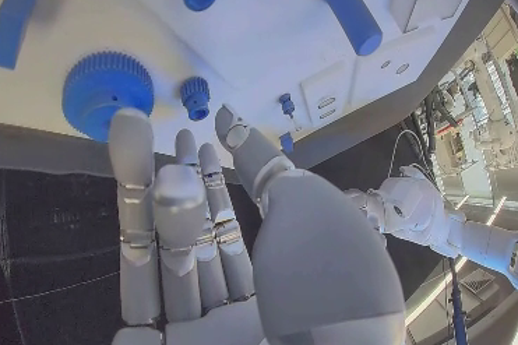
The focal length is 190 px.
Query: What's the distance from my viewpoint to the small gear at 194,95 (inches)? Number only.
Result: 4.9
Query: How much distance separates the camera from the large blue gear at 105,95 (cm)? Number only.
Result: 8.0
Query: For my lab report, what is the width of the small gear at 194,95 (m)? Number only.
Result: 0.021
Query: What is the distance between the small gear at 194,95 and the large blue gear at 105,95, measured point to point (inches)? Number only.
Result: 2.4
